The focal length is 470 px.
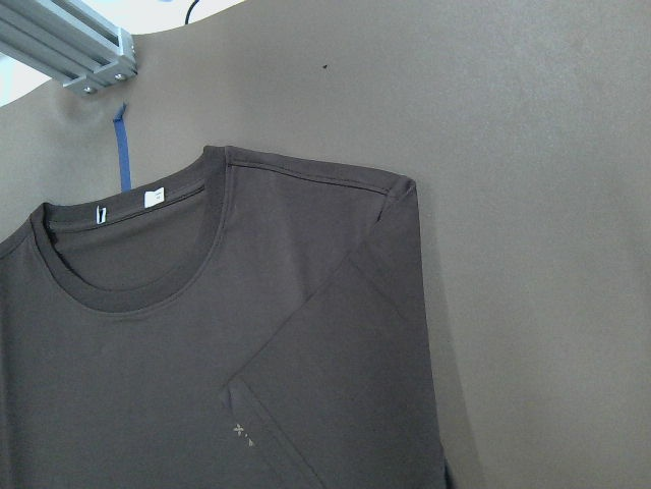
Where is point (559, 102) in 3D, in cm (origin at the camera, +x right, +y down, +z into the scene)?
(14.3, -8.6, 28.8)

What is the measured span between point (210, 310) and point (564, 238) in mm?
244

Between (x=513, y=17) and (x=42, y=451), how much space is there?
483mm

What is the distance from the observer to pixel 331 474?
302 millimetres

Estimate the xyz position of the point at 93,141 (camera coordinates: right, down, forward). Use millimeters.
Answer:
(-203, -88, 409)

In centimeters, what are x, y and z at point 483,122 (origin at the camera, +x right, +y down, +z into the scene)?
(10.0, -7.7, 30.1)

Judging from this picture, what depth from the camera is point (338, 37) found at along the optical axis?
1.124ft

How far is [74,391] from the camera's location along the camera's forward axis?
382mm

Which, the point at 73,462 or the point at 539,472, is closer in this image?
the point at 539,472

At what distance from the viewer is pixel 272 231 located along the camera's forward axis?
0.341m

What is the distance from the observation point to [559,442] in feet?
0.873

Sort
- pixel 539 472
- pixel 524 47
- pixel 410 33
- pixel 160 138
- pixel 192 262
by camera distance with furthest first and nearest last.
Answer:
pixel 160 138 > pixel 192 262 > pixel 410 33 > pixel 524 47 > pixel 539 472

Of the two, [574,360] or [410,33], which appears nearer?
[574,360]

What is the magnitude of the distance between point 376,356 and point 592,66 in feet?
0.726

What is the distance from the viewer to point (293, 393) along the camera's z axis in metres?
0.318

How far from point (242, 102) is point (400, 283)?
0.185 m

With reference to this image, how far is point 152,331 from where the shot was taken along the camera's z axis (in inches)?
14.36

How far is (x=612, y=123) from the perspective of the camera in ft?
0.907

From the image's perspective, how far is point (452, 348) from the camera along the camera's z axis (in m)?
0.290

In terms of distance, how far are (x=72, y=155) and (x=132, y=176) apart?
71mm

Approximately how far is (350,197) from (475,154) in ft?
0.281

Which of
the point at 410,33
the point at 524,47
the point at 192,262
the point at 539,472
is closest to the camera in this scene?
the point at 539,472
